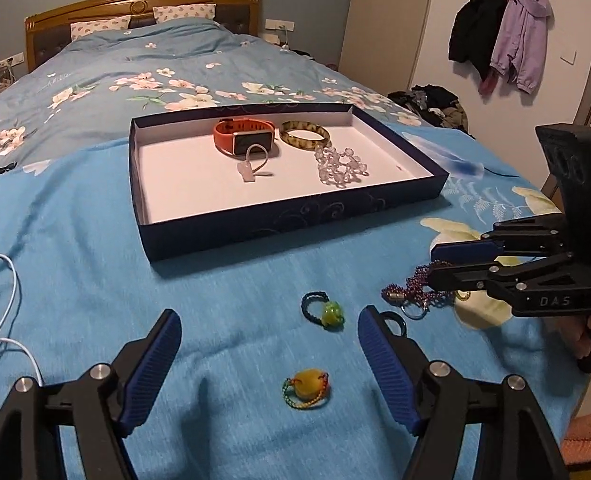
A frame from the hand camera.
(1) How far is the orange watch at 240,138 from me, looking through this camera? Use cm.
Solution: The depth is 27.0 centimetres.
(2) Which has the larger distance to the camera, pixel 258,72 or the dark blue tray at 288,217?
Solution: Pixel 258,72.
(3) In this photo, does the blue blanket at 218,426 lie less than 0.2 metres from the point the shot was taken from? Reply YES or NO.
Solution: YES
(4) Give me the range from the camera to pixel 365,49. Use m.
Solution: Close to 2.055 metres.
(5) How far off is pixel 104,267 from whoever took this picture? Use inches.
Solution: Close to 6.4 inches.
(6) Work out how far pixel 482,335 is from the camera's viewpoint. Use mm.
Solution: Maybe 175 millimetres.
